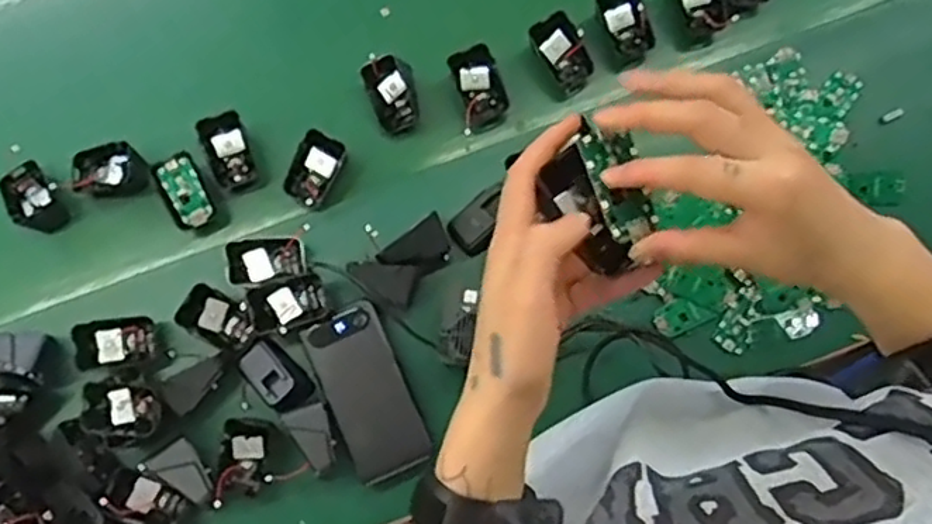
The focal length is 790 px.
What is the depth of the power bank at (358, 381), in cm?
70.7
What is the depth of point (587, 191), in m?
0.405
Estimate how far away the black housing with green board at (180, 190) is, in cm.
75.3
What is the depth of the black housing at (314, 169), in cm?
75.1
